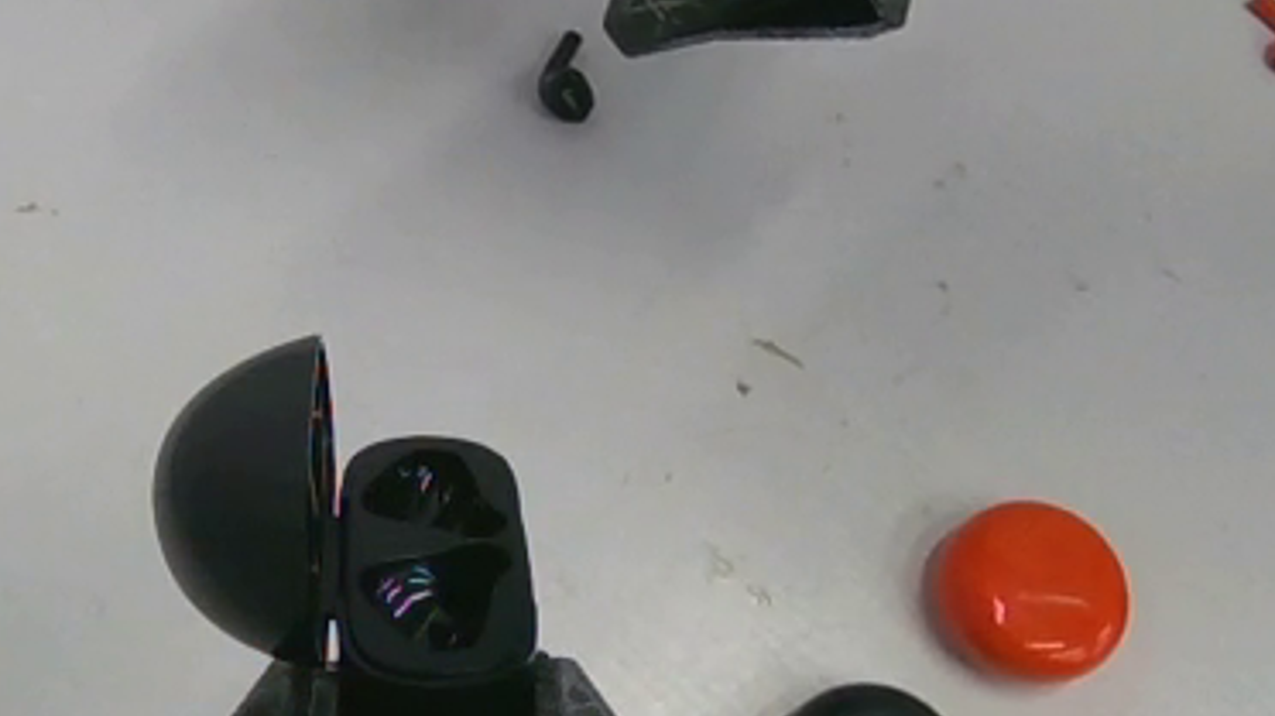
(1) To grasp the red disc @ <1029, 580>, what opening width is needed?
1: 4.9 cm 2: 2.5 cm 3: 1.3 cm 4: 9.5 cm
Solution: 1
(2) Range to the red disc @ <1029, 580>?
1: 92.8 cm 2: 56.5 cm 3: 20.9 cm 4: 34.4 cm
Solution: 4
